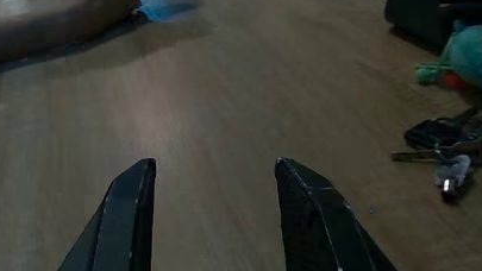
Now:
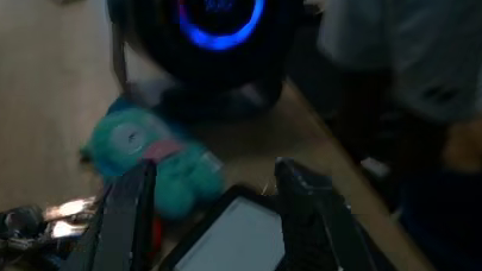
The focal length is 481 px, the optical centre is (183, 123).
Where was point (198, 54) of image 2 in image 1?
out of view
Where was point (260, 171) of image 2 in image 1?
out of view
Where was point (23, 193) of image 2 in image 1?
[402, 115]
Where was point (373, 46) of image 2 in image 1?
out of view
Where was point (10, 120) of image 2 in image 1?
[318, 68]
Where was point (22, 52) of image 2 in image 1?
[261, 19]
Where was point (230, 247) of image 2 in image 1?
out of view
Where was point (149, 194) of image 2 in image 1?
on the gripper
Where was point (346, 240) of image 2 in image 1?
on the gripper
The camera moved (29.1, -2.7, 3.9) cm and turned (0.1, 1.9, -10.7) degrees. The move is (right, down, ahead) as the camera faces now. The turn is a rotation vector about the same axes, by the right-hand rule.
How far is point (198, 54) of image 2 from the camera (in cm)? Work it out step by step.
In image 1: out of view, so can't triangulate
Depth ≈ 39.4 cm
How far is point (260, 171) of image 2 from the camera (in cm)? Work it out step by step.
In image 1: out of view, so can't triangulate
Depth ≈ 39.9 cm
